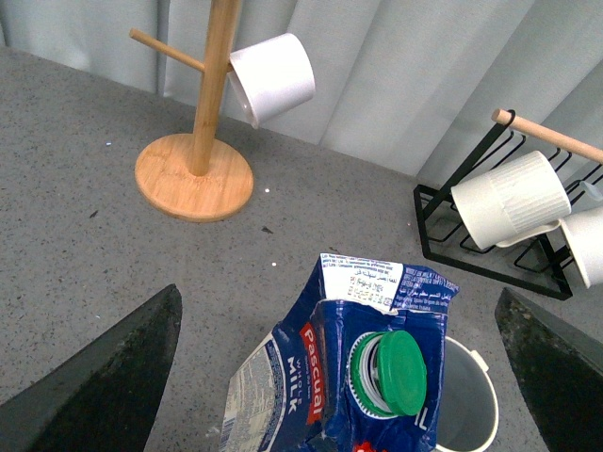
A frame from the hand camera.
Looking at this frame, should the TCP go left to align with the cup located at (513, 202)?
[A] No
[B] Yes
A
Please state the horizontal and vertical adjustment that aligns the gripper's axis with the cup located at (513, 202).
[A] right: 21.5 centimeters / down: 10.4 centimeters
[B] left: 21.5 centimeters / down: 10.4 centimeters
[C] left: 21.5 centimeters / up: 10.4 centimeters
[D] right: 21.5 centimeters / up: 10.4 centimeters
A
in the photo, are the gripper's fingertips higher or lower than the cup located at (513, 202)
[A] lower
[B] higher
A
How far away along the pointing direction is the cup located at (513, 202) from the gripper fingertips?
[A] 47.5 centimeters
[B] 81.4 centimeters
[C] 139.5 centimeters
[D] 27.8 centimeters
D
